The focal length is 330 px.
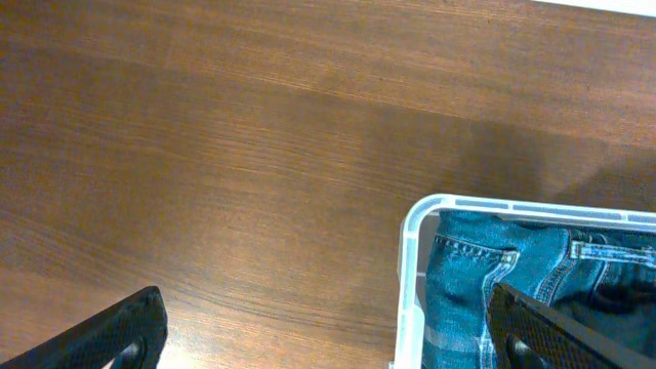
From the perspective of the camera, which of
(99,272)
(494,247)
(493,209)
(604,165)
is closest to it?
(493,209)

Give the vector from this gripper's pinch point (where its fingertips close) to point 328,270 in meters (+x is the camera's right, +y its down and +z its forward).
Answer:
(0.000, 0.064, 0.289)

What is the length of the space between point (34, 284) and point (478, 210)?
19.93 inches

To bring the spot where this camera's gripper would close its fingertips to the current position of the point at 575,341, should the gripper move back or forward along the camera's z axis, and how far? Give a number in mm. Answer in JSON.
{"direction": "back", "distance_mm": 33}

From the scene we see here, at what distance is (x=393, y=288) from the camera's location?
379mm

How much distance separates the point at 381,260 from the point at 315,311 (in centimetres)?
9.6

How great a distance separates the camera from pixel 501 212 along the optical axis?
24.7 cm

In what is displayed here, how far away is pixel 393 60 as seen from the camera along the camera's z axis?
39.0 cm

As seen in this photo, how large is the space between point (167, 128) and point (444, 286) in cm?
35.3

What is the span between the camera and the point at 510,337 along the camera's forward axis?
83 millimetres

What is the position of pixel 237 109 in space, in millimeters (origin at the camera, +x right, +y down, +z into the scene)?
(-110, -91, 398)

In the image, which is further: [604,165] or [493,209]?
[604,165]

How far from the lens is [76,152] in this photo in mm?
406

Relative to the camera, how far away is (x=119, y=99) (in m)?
0.406

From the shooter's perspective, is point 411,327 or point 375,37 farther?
point 375,37

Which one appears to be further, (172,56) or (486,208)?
(172,56)

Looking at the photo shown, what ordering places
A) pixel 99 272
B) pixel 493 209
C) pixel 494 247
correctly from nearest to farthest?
pixel 493 209, pixel 494 247, pixel 99 272

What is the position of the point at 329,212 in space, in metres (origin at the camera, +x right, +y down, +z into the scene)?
(0.001, 0.031, 0.387)

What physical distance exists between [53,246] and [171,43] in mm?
287

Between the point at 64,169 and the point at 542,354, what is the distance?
504mm

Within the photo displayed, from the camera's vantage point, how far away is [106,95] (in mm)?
408

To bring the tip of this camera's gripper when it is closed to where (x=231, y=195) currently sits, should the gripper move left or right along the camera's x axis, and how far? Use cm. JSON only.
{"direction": "left", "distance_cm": 11.5}

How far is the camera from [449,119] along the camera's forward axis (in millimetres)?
384

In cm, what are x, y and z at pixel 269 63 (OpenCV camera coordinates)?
(-7.2, -14.7, 39.8)

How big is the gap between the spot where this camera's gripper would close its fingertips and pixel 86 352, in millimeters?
56

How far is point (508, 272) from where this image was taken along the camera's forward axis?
26.9 cm

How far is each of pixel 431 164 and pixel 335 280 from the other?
17.3cm
